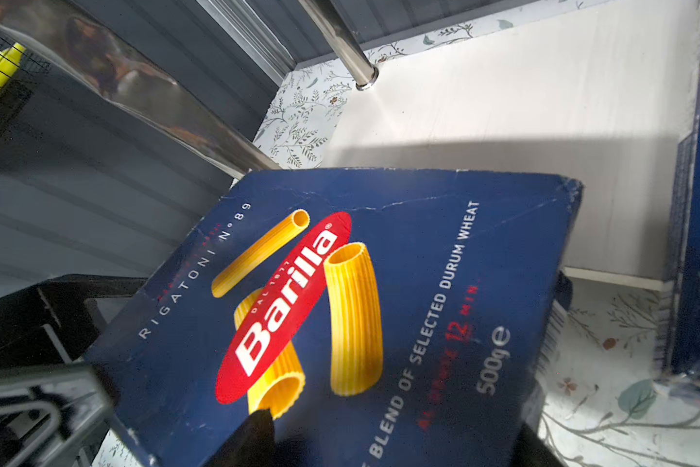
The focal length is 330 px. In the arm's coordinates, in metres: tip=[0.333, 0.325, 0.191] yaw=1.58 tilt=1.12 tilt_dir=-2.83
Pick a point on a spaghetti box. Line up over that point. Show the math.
Spaghetti box: at (350, 303)
Spot straight below the gripper: (379, 429)
Error right in the image ≈ -0.010 m
Error up in the image ≈ 0.037 m
Image right, in the arm's axes = (cos(yaw), sin(yaw)) = (cos(1.58), sin(1.58)) = (-0.009, 1.000)
Image up, in the arm's axes = (-sin(yaw), cos(yaw)) = (-1.000, -0.009)
Move = error right × image right + error up × image up = -0.010 × (-0.009, 1.000) + 0.037 × (-1.000, -0.009) = (-0.037, -0.010) m
Goal = tip + move = (0.333, 0.325) + (-0.037, -0.010) = (0.296, 0.315) m
Length of the move = √((-0.037)² + (-0.010)²) = 0.038 m
Lined up already (within 0.02 m)? 0.038 ≥ 0.02, so no
